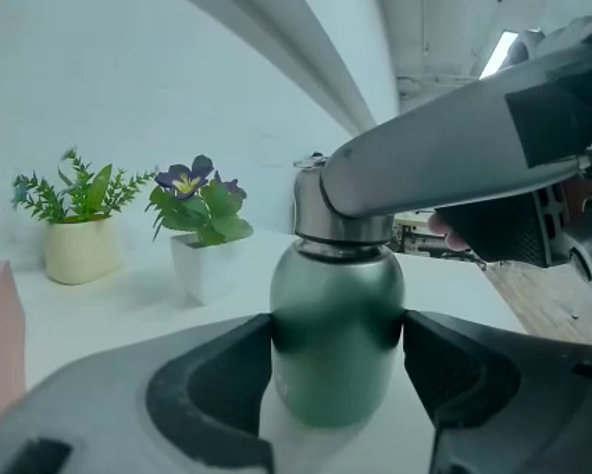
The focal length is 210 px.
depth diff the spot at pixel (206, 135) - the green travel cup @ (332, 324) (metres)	0.40
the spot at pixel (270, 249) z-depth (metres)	0.43
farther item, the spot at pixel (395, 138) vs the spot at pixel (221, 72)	spot at pixel (221, 72)
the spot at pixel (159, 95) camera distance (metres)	0.35
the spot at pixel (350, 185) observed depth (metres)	0.06
